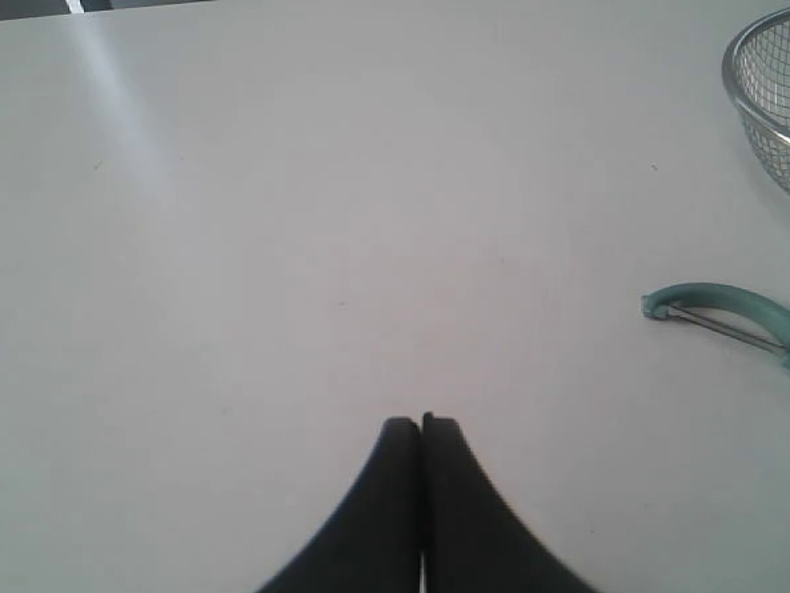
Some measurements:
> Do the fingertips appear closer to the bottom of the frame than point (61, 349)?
yes
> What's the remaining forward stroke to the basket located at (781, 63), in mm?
around 315 millimetres
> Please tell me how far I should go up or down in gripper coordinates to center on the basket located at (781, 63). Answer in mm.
60 millimetres up
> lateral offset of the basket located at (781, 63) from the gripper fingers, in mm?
218 millimetres to the right
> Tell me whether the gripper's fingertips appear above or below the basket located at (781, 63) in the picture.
below
